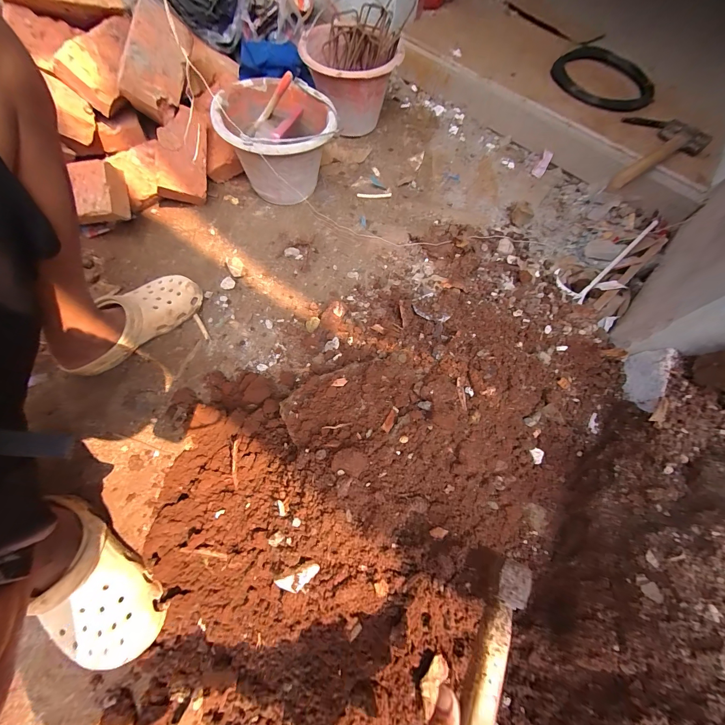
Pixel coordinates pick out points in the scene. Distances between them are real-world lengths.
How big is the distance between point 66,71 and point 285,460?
0.830 metres

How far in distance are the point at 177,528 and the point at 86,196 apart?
2.069 ft

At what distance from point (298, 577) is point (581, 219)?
0.964 meters

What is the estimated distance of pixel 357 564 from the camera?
337 millimetres

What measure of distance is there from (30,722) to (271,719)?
32.7 centimetres

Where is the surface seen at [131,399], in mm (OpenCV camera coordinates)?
(-410, 66, 544)

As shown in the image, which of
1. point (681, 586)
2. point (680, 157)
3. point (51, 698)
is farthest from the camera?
point (680, 157)

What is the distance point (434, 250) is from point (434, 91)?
56.5 centimetres

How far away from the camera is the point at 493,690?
236 mm

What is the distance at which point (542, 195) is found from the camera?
2.637 ft

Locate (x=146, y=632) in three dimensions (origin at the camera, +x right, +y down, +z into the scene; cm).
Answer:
(-25.9, 32.3, 36.7)

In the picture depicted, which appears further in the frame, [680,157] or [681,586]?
[680,157]

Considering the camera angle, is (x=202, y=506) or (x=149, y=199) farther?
(x=149, y=199)

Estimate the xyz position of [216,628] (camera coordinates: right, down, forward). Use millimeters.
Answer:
(-179, 326, 376)

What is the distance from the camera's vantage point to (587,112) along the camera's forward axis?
32.19 inches

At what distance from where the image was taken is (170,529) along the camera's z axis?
424mm

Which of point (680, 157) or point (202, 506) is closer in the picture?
point (202, 506)

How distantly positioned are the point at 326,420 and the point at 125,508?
0.343 metres

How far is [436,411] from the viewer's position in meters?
0.398

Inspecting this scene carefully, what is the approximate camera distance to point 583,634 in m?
0.338

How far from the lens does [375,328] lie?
0.599 meters

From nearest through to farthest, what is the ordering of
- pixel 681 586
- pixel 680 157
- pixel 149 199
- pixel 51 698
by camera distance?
1. pixel 681 586
2. pixel 51 698
3. pixel 149 199
4. pixel 680 157

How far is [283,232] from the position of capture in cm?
71.0
